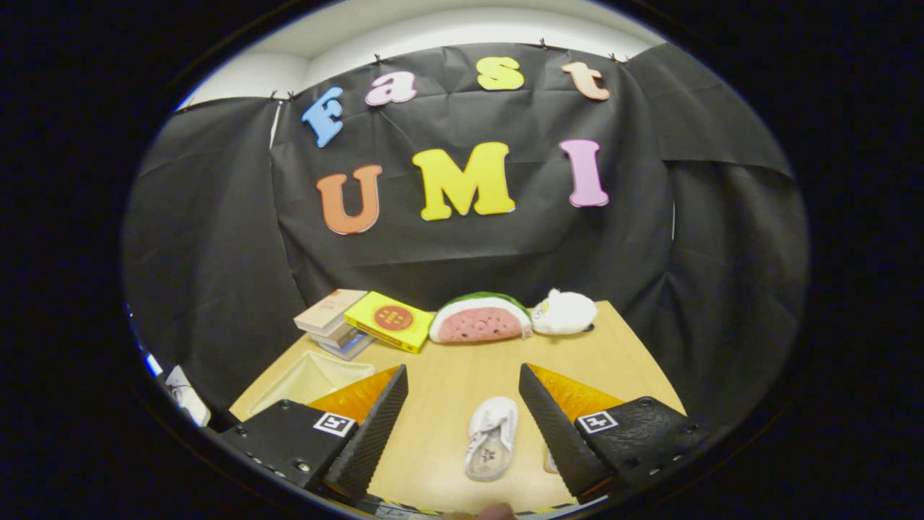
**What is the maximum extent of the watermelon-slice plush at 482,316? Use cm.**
26.6 centimetres or so.

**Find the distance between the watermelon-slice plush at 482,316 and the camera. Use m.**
0.616 metres from the camera.

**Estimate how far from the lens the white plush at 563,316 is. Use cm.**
The white plush at 563,316 sits about 58.6 centimetres away.

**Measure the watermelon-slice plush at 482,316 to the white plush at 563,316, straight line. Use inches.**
Roughly 8.8 inches in a straight line.

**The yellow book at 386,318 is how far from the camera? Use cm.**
Roughly 66.6 centimetres from the viewpoint.

